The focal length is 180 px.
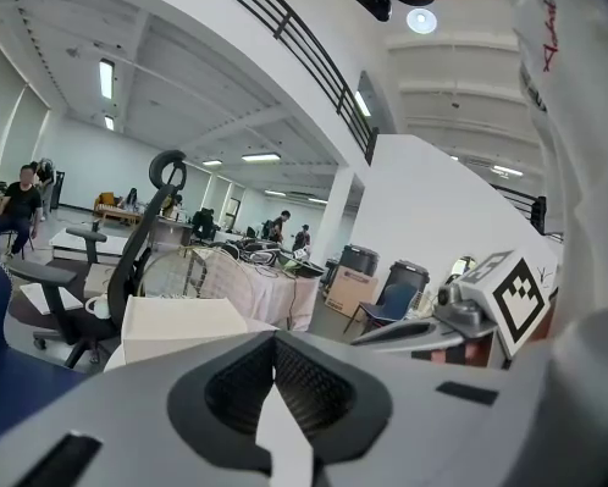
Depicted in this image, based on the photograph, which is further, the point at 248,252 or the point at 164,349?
the point at 248,252

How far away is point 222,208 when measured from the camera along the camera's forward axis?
5.914 meters

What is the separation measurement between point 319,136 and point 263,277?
7.321ft

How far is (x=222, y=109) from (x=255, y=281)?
2.773 meters

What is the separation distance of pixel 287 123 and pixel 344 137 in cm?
96.5

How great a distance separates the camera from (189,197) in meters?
5.466

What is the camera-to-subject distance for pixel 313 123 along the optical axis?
2141 mm

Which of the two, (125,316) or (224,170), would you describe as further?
(224,170)

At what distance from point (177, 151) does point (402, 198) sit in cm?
392.3

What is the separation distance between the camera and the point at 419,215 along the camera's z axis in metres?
3.382

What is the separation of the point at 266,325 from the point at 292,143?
365.7cm

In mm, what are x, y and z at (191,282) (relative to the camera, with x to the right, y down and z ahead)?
(-1165, 417, 1677)

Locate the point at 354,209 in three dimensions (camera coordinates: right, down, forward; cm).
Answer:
(166.0, -110.5, 596.1)

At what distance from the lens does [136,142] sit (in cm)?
361.7

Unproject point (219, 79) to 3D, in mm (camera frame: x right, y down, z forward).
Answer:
(-1044, -2209, 1800)

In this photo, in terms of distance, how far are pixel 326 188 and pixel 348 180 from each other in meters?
2.557

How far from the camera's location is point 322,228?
3.363 metres

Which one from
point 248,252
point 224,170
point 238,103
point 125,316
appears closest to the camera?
point 125,316

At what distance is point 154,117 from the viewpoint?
9.245 ft

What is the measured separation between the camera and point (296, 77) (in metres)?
1.655

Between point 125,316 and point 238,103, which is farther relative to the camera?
point 238,103

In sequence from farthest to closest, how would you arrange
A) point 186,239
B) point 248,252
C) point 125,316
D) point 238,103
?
1. point 186,239
2. point 238,103
3. point 248,252
4. point 125,316

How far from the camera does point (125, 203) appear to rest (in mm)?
3884
